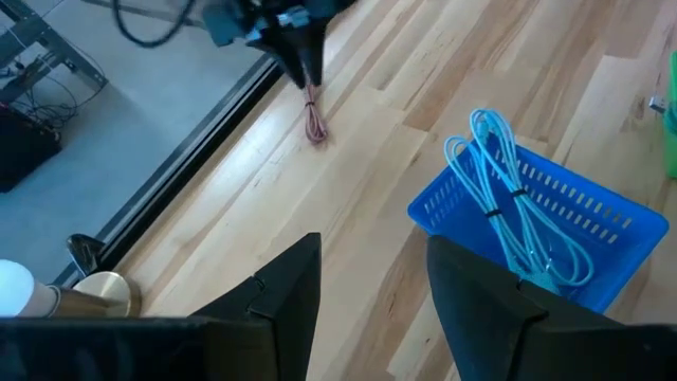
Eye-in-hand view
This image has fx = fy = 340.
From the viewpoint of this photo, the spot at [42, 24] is 2.503 metres away.
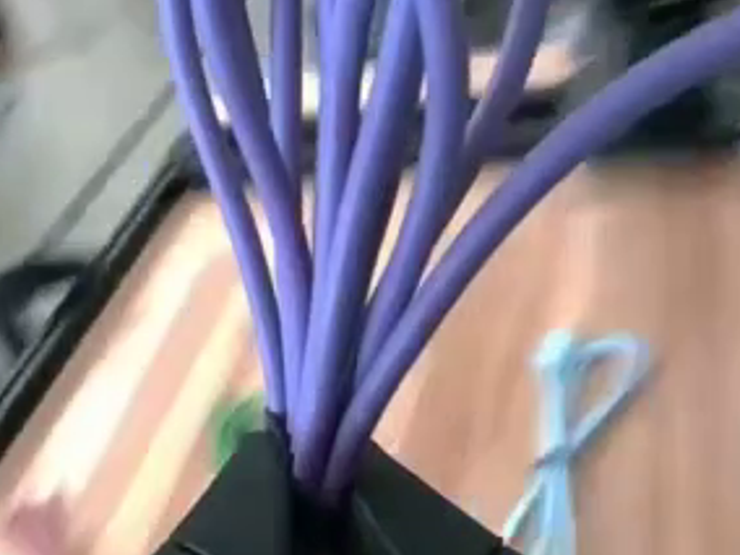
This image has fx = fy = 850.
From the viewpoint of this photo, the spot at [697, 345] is 0.461 metres away.
